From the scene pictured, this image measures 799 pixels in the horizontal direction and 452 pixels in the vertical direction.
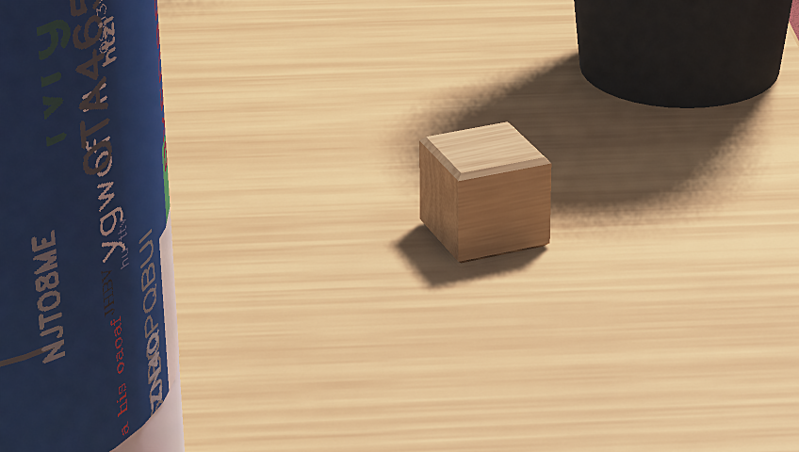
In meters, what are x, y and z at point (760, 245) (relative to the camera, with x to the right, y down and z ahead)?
(0.079, 0.004, 0.531)

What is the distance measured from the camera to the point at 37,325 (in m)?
0.37

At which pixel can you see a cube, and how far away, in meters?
[484, 191], 0.518 meters

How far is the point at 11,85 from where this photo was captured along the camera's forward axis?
0.35 metres

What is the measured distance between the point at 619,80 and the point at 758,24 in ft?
0.12

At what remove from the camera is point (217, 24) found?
25.35 inches

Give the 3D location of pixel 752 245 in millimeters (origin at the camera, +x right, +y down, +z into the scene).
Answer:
(77, 4, 531)

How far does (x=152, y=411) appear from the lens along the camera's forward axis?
396 mm

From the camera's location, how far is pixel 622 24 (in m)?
0.59

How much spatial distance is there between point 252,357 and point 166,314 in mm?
94

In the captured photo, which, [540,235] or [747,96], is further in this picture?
[747,96]

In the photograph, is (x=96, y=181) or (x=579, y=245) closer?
(x=96, y=181)

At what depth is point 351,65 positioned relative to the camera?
61.9 cm

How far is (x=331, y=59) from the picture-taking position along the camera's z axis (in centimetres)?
62.3

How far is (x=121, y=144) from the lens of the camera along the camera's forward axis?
36.9cm

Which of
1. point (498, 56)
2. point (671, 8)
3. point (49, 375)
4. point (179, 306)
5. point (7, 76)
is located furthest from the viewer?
point (498, 56)

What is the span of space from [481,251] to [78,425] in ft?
0.53

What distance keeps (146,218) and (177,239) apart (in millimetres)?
154
